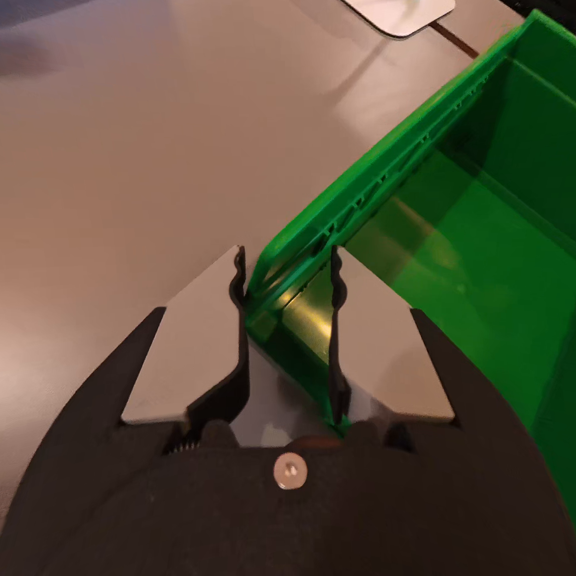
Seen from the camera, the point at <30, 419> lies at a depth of 15.2 centimetres.
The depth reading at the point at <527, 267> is 24.3 centimetres.
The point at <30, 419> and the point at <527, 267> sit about 36.2 centimetres from each other.
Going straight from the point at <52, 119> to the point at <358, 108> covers 26.0 centimetres.
